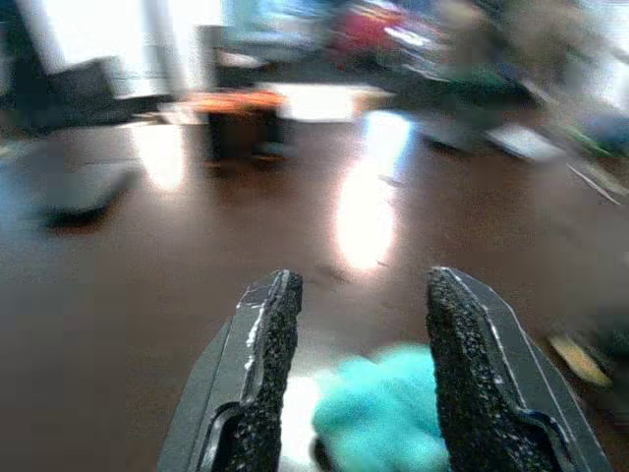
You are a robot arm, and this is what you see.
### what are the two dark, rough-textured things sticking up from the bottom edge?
They're the two jaws of the gripper.

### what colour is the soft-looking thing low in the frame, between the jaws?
Turquoise

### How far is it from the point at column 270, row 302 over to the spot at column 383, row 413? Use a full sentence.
A straight line from the point at column 270, row 302 to the spot at column 383, row 413 would be 15 centimetres long.

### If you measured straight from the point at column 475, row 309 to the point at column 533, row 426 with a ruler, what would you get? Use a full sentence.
From the point at column 475, row 309 to the point at column 533, row 426 it is 3 centimetres.

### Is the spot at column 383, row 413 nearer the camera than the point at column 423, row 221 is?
yes

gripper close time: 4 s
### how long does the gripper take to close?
It takes 4 s to close.

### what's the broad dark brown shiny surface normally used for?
It looks like a tabletop, which is normally used for putting things on.

